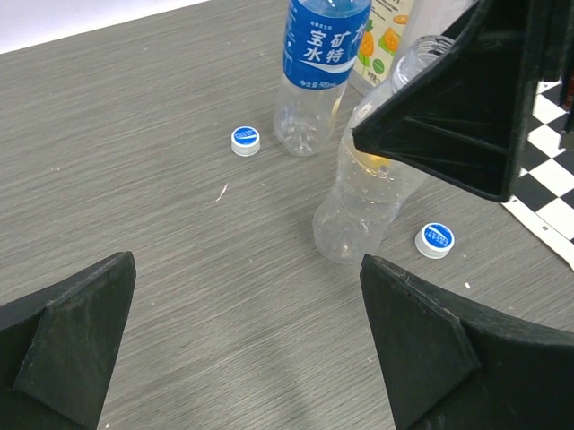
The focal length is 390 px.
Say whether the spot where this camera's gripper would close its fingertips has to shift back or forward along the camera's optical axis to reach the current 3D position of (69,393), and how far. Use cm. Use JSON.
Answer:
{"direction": "back", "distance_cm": 5.6}

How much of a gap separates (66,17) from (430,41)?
0.50m

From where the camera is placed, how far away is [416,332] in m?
0.10

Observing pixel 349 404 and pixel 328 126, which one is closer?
pixel 349 404

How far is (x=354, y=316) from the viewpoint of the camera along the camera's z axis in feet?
1.08

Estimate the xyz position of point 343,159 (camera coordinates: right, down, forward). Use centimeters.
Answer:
(3.6, -3.7, 26.0)

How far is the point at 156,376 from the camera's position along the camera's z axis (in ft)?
0.95

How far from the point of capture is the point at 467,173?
17.4 cm

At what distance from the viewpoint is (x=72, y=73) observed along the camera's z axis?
18.15 inches

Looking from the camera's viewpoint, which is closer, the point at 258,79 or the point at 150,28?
the point at 258,79

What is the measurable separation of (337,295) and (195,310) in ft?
0.40

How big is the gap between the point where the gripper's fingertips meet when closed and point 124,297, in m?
0.05

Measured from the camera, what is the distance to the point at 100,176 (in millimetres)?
384

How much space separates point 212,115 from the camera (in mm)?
439

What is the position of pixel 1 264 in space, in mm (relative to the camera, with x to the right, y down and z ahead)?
(-257, 45, 325)

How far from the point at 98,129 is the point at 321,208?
0.27 m

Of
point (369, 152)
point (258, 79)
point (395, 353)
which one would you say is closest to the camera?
point (395, 353)

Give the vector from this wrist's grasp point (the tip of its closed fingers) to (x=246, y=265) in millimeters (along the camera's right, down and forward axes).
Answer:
(-21, 27, 197)

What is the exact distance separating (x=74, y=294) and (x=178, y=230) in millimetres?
267

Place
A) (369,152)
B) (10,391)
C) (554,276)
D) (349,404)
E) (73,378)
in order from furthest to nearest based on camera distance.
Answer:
(554,276)
(349,404)
(369,152)
(73,378)
(10,391)

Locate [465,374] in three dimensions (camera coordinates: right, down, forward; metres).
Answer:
(0.036, 0.033, 0.082)

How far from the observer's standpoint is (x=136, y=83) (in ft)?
1.50

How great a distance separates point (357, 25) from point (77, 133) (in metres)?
0.31

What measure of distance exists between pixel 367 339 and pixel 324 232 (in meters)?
0.09

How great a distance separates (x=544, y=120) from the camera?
46.9 cm

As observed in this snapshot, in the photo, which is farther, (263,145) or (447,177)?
(263,145)

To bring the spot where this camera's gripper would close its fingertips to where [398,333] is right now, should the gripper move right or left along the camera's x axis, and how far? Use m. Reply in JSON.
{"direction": "right", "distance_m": 0.049}
